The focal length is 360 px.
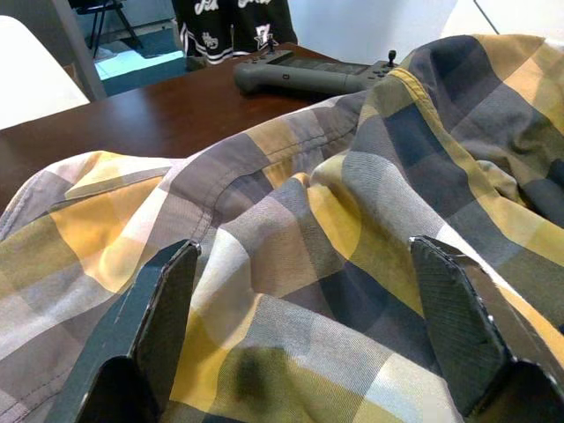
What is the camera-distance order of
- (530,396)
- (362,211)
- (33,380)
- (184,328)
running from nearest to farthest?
(530,396) → (184,328) → (33,380) → (362,211)

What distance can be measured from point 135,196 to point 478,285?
224 mm

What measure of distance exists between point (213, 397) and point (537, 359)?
10.8 centimetres

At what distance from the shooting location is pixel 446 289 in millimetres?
89

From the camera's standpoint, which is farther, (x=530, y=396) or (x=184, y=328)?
(x=184, y=328)

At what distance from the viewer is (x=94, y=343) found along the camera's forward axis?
69mm

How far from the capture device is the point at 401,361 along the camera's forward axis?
0.398 ft

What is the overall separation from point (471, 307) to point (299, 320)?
0.295 ft

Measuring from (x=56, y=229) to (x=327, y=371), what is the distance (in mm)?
191

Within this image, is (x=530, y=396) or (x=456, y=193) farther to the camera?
(x=456, y=193)

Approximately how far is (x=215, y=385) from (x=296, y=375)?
1.23 inches

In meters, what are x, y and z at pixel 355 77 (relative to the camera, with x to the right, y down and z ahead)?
(0.085, -0.157, 0.430)

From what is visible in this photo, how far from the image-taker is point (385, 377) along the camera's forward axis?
0.383 ft

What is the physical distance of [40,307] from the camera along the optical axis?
0.612 feet

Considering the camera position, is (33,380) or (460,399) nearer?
(460,399)

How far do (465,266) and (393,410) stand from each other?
51 millimetres

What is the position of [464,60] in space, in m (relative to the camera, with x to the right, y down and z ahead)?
(0.133, -0.109, 0.264)

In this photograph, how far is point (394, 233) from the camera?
0.545 ft

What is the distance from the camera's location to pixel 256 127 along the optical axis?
0.277 m

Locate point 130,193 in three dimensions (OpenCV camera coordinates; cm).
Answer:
(-10.5, -1.1, 25.0)

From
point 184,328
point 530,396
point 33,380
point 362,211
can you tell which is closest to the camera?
point 530,396

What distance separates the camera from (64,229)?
0.229 m

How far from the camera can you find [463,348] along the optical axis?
79 mm
